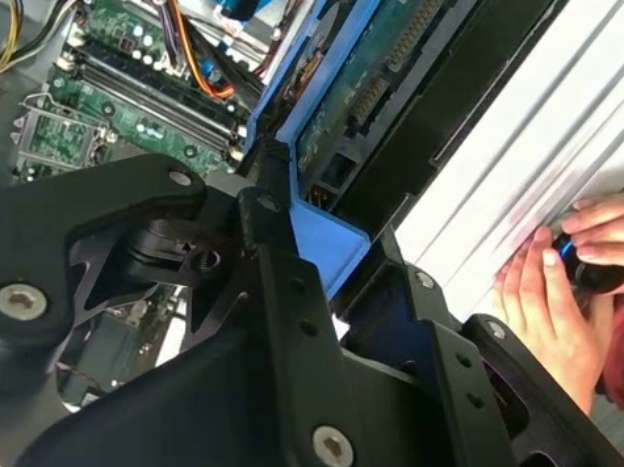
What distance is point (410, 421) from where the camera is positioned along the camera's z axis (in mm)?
84

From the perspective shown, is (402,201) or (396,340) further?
(402,201)

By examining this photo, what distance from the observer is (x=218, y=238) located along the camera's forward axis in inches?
4.34

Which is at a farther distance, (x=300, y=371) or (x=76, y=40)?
(x=76, y=40)

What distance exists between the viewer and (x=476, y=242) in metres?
0.503

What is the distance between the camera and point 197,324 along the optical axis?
0.343ft

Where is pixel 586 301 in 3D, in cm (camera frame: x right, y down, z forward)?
(24.7, 6.1, 48.2)

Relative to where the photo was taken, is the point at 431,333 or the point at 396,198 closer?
the point at 431,333

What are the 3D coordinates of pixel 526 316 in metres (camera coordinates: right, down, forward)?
(0.197, 0.077, 0.492)

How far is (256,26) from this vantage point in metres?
0.344

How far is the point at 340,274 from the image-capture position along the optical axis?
0.418 feet

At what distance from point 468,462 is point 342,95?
9.4cm

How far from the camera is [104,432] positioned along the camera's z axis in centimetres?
6.0

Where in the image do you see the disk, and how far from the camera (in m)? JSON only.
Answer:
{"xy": [390, 55], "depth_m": 0.121}

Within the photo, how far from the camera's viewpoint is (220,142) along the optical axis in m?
0.426

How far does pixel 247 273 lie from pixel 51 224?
0.109ft

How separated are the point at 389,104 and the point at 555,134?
0.381 metres

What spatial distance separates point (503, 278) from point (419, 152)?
16.43 inches
